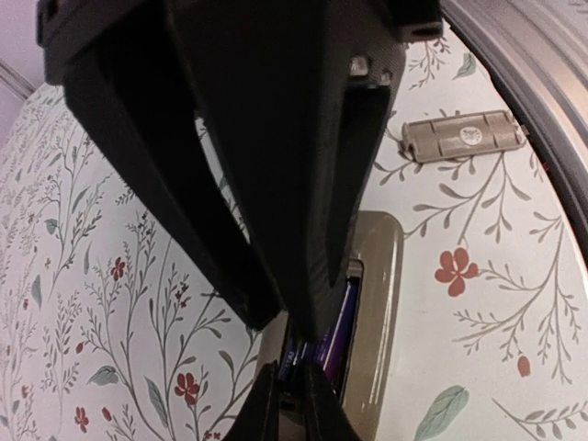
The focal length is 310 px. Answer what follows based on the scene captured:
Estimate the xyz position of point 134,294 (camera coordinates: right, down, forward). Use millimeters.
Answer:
(-90, 45, 161)

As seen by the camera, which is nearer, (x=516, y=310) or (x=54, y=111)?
(x=516, y=310)

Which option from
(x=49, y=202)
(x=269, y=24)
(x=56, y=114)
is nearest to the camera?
(x=269, y=24)

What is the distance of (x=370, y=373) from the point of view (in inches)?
3.59

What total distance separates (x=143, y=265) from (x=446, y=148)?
173 millimetres

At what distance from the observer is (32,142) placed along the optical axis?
33.7cm

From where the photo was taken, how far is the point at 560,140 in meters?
0.117

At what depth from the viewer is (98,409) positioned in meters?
0.139

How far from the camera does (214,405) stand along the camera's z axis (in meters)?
0.122

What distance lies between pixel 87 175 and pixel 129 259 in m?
0.114

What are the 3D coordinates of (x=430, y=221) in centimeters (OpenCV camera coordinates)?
(5.9, 0.2, 12.5)

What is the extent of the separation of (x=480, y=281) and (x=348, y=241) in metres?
0.067

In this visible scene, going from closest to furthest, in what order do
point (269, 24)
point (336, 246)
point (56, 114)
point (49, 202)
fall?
point (269, 24) → point (336, 246) → point (49, 202) → point (56, 114)

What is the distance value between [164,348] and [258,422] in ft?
0.329

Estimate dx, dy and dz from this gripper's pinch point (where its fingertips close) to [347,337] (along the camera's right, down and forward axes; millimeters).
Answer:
(18, -11, 5)

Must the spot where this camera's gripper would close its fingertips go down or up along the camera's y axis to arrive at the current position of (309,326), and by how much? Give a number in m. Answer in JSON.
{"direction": "up", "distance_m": 0.025}

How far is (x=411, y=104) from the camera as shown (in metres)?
0.151

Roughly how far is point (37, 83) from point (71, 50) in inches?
30.05

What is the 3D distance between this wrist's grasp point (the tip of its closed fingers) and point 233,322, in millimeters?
50

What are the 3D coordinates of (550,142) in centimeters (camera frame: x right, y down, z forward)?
(13.9, -4.0, 12.6)

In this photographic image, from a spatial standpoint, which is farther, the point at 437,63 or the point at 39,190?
the point at 39,190

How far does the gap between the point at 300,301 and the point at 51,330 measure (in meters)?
0.222

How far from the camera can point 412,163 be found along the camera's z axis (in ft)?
0.453

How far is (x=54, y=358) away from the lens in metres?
0.166

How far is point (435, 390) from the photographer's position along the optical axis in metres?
0.097

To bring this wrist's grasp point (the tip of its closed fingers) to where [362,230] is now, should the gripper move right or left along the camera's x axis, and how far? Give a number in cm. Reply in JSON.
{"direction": "right", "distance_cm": 2.5}

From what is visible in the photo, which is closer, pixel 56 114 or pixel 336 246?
pixel 336 246
